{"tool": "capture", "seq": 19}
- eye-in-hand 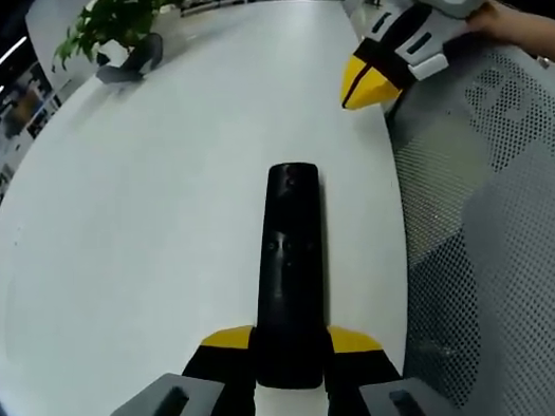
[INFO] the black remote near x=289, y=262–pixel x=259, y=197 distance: 3 inches
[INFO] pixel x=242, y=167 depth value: 8 inches
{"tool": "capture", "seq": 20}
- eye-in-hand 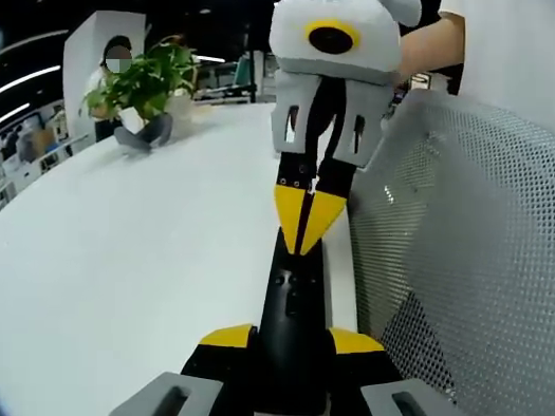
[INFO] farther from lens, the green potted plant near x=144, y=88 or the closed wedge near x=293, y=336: the green potted plant
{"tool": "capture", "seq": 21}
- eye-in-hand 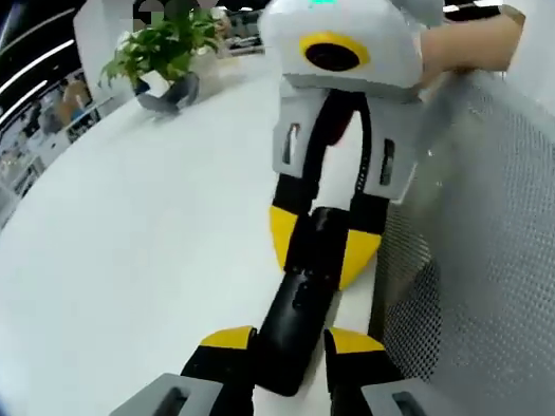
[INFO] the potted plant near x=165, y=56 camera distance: 17 inches
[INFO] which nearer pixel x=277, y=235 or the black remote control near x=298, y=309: the black remote control near x=298, y=309
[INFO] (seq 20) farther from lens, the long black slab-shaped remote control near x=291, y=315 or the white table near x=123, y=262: the white table
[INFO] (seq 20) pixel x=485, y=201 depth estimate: 4 inches
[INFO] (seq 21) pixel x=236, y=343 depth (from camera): 3 inches
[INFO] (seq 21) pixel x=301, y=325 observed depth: 5 inches
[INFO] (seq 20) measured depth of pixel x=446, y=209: 5 inches
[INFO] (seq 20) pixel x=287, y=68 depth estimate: 5 inches
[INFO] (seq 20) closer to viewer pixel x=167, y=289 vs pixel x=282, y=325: pixel x=282, y=325
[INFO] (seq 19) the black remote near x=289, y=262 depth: 5 inches
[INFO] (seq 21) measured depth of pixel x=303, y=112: 5 inches
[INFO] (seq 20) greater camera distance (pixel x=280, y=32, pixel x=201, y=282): pixel x=201, y=282
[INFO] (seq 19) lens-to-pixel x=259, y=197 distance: 7 inches
